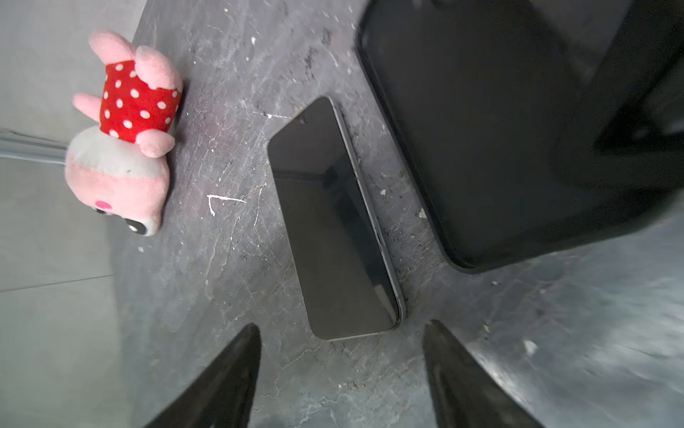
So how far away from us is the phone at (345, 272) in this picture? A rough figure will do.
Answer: ~16 centimetres
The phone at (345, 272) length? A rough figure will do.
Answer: ~16 centimetres
